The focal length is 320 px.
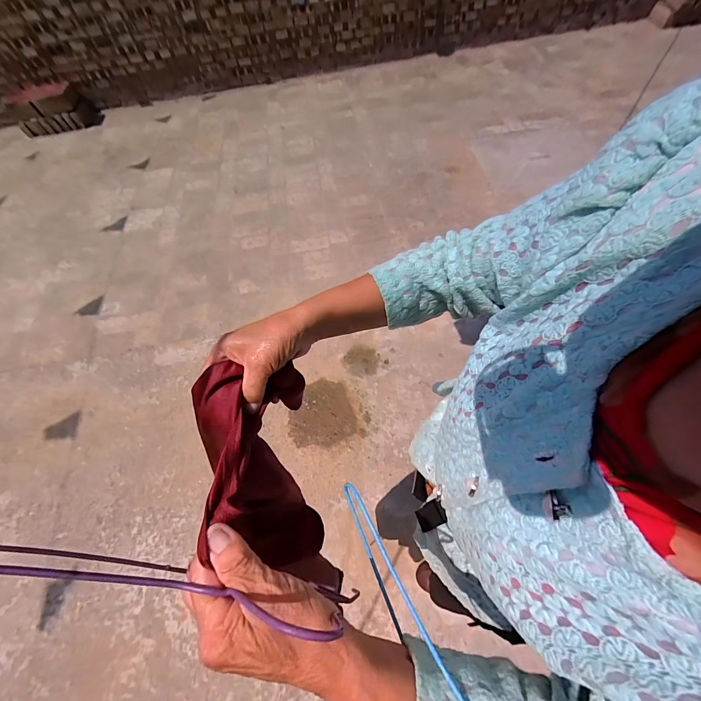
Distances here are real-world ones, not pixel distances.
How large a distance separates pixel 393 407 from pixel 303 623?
1128 mm

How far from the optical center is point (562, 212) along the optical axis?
0.21m

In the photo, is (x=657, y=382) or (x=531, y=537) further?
(x=531, y=537)

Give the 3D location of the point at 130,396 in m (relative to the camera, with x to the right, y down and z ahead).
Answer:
(-0.946, 0.200, 1.388)

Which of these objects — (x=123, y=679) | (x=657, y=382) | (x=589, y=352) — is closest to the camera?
(x=657, y=382)

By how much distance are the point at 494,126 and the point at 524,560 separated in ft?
9.21

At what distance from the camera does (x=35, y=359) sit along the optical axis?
1.51 m

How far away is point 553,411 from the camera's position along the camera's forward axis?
19.6 centimetres

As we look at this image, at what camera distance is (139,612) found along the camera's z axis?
3.402 feet

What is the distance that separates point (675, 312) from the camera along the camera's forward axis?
15.6 centimetres

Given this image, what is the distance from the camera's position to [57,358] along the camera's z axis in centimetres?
149.7

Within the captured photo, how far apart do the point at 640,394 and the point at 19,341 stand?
2.25 m

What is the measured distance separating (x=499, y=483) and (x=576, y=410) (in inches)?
3.03

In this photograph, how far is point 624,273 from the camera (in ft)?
0.62

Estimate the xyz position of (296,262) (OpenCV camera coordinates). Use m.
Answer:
(-0.295, -0.480, 1.752)

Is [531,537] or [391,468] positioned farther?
[391,468]

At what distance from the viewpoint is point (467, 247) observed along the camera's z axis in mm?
332

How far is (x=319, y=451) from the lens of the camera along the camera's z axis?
123.8 centimetres

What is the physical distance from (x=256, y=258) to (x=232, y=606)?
5.742ft

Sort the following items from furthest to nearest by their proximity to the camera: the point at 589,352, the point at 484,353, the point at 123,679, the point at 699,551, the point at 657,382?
the point at 123,679
the point at 484,353
the point at 589,352
the point at 657,382
the point at 699,551

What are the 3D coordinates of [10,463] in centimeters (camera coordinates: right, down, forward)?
(-133.4, 44.3, 126.4)

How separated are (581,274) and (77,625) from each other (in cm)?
160.6
